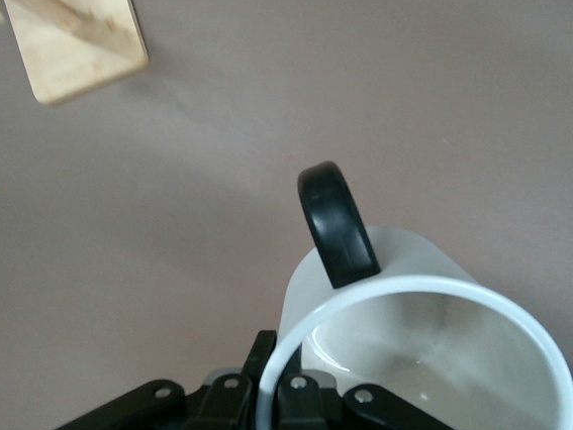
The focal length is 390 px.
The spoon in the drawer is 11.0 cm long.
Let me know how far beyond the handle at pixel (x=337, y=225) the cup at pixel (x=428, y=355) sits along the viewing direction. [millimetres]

70

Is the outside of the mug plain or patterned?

Plain, no visible pattern

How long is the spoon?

11.0 cm

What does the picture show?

A white mug with a black handle sits by black gripper fingers on a plain greyish-brown surface, with part of a pale wooden object at the top left.

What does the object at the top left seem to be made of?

It seems to be made of pale wood.

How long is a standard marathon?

A standard marathon is about 42.2 kilometres long.

